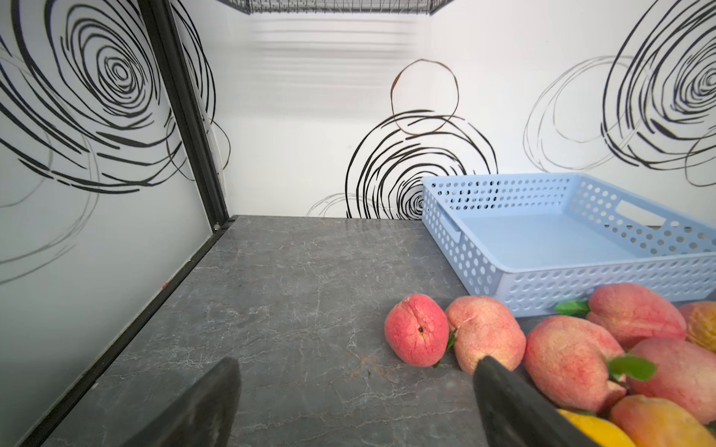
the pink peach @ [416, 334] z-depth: 23.5 cm
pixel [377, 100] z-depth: 45.7 cm
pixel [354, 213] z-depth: 55.0 cm
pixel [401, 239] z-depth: 44.7 cm
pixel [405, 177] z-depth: 51.6 cm
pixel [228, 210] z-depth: 55.5 cm
